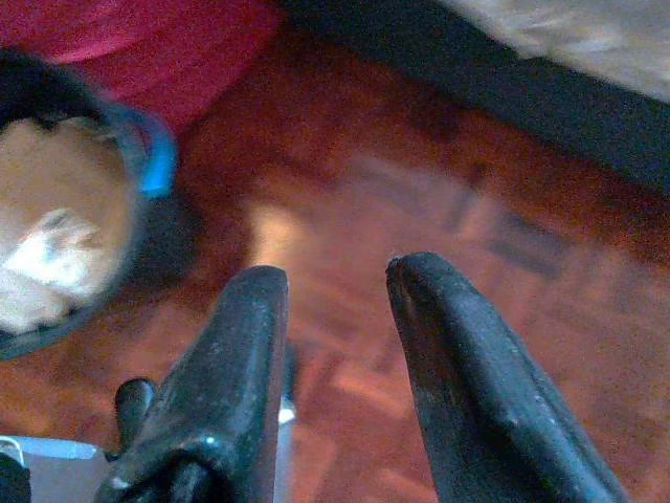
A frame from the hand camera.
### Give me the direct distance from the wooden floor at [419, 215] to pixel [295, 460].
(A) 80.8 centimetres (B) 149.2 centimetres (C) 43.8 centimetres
C

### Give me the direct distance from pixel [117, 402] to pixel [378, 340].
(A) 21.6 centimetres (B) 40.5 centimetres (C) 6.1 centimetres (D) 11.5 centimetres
B

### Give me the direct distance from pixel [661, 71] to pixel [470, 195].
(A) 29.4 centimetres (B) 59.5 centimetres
A

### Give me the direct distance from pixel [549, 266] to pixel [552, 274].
1.2 centimetres

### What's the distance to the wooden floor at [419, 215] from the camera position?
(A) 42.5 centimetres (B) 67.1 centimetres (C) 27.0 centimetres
B

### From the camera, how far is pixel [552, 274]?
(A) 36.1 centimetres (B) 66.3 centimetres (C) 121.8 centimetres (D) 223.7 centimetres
B

